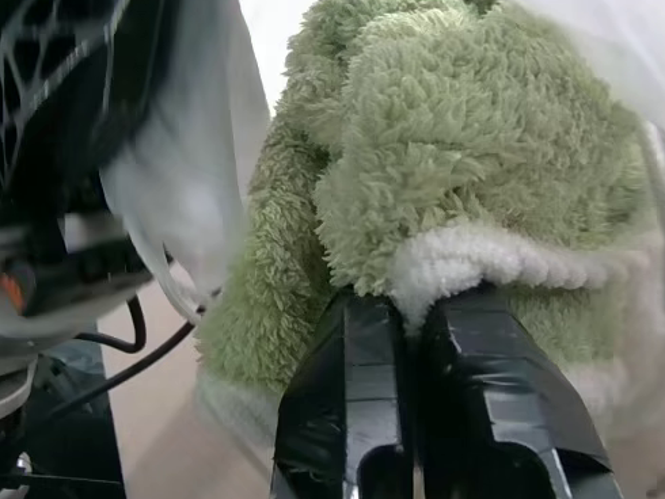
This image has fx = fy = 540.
- The spot at pixel 311,239 — depth? Roughly is fine.
- 3 inches
- Estimate the distance that separates the spot at pixel 334,27 and the spot at pixel 293,362. Roughly is fine.
- 2 inches
- For this image, determine the depth of the spot at pixel 527,172. Roughly is fine.
- 3 inches
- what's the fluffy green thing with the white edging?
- a towel or cloth
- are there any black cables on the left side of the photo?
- yes, there are
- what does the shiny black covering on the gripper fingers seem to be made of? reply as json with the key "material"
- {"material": "black tape"}
- Quick one: depth of the green towel at 462,163? Roughly is fine.
- 3 inches
